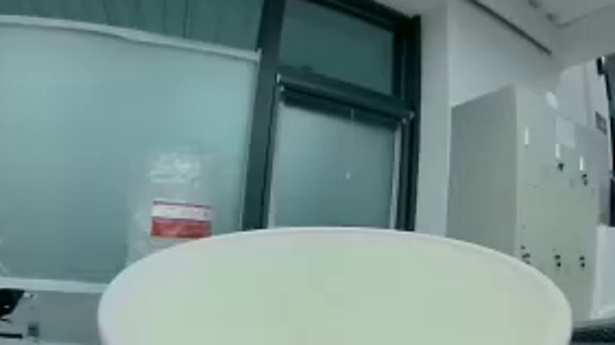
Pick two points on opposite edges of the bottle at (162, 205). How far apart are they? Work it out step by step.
True size ≈ 23.1 cm
Edges: (132, 203), (213, 209)
Apparent size = √((213 − 132)² + (209 − 203)²) = 81 px
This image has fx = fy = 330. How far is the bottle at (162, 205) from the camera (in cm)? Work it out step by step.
Depth = focal length × true size / apparent size = 330 × 23.1 / 81 = 94.1 cm
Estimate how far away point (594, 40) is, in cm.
181.9
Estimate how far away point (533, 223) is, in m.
1.292
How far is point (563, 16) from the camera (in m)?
1.917
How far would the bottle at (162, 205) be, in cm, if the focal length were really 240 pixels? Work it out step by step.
Depth = focal length × true size / apparent size = 240 × 23.1 / 81 = 68.4 cm
